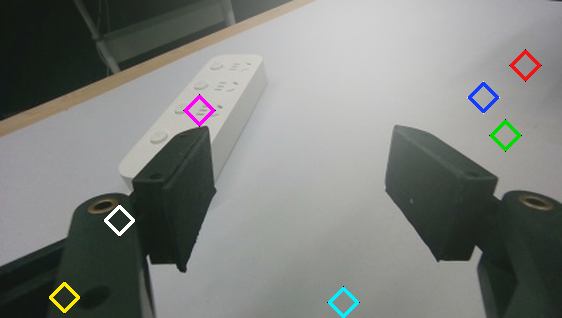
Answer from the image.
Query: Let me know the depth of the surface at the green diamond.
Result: 240 millimetres.
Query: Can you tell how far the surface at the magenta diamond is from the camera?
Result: 272 millimetres.
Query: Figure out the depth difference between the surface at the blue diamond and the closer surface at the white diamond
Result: 214 millimetres.
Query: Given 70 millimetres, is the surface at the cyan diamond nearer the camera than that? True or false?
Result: False.
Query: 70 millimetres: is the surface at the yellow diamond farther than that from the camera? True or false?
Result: False.
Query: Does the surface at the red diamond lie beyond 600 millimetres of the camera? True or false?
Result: False.
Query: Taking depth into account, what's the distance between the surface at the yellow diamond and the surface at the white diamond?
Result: 20 millimetres.
